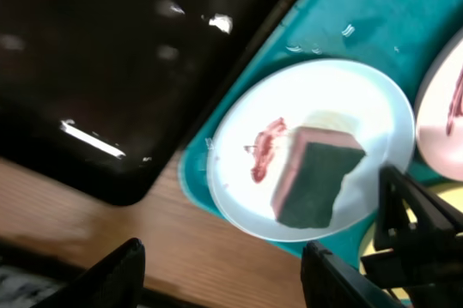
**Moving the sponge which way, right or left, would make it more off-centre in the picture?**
Right

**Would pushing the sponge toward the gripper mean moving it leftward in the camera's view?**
Yes

